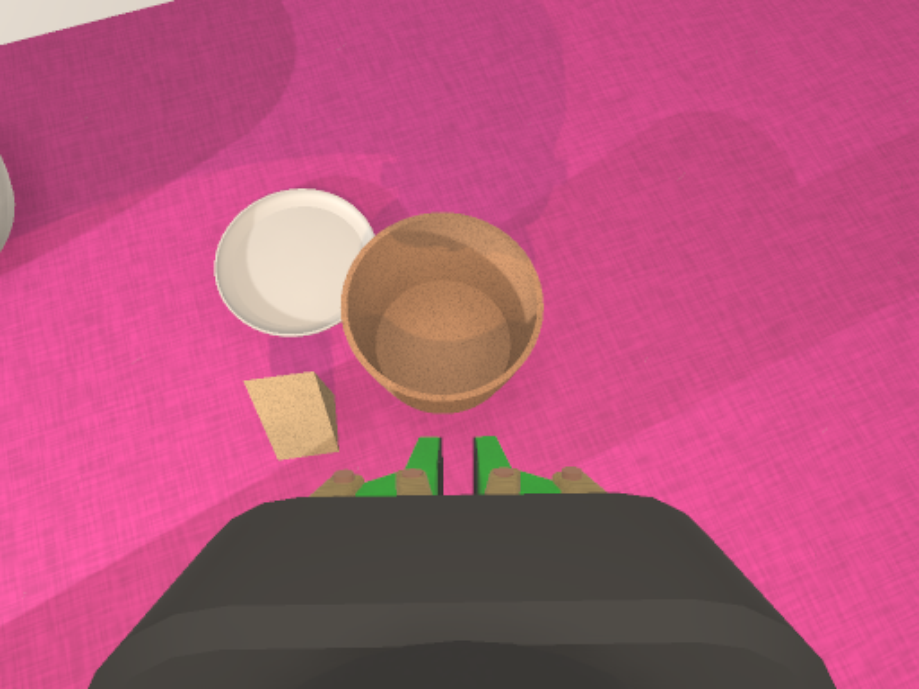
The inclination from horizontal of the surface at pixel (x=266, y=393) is 58 degrees.
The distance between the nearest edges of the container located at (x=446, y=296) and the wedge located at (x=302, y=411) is 3.0 centimeters.
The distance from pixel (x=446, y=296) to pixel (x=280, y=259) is 14.6 centimeters.
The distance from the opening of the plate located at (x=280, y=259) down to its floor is 1.0 centimeters.
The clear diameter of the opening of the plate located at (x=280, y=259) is 13.3 centimeters.
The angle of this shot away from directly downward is 18 degrees.
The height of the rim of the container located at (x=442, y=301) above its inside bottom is 8.9 centimeters.
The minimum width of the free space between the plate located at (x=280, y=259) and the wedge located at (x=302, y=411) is 4.9 centimeters.
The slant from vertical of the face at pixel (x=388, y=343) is 90 degrees.
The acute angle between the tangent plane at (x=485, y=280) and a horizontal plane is 83 degrees.
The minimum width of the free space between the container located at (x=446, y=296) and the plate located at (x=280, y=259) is 1.2 centimeters.
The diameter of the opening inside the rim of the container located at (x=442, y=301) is 12.8 centimeters.
